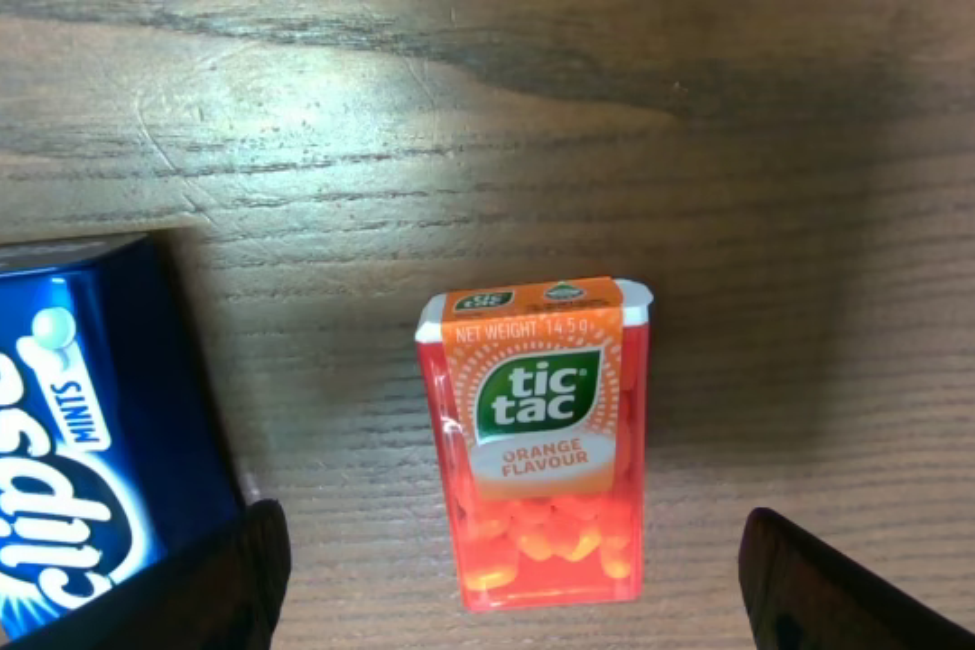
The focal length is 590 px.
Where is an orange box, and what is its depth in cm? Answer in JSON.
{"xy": [533, 349], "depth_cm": 9.4}
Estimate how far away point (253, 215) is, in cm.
10.1
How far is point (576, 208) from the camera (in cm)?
10.3
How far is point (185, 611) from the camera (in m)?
0.074
